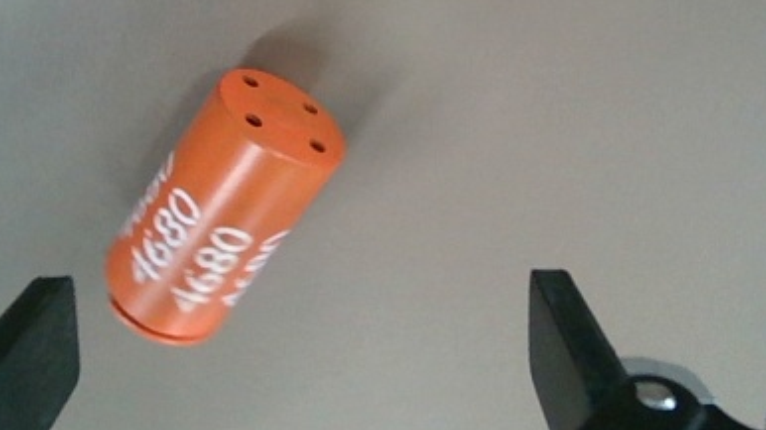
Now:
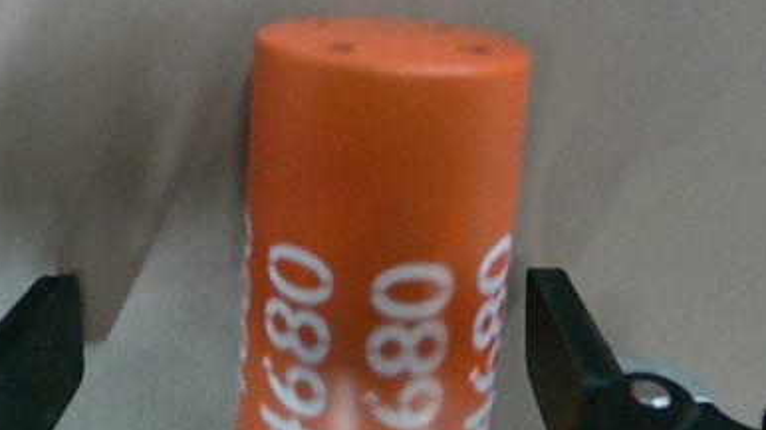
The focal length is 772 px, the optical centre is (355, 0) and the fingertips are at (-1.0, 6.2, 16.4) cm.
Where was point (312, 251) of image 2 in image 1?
[195, 203]
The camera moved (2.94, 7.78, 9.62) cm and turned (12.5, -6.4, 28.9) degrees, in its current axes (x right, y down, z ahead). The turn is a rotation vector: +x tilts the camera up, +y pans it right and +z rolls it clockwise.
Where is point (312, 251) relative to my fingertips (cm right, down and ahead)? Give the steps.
In image 1: (195, 203)
Lens distortion: small
With the camera's turn undone = (195, 203) rotated by (-12.5, 6.4, -28.9) degrees = (441, 424)
Disparity in y = 424 - 251 = 173 px
Pixels from centre = 424 - 0 = 424 px
Depth = (focal length * move down - pixels from centre * move ahead) / disparity = (772 * 7.78 - 424 * 9.62) / 173 = (6006.16 - 4078.88) / 173 = 1927.28 / 173 = 11.1 cm
Right of the camera = (x - centre x) * depth / focal length = (312 - 355) * 11.1 / 772 = -0.6 cm
Down from the camera = (y - centre y) * depth / focal length = (251 - 0) * 11.1 / 772 = 3.6 cm
Offset = (right, down, depth) - fingertips = (-0.6, 3.6, 11.1) - (-1.0, 6.2, 16.4) = (0.4, -2.6, -5.3) cm
Between the fingers? no
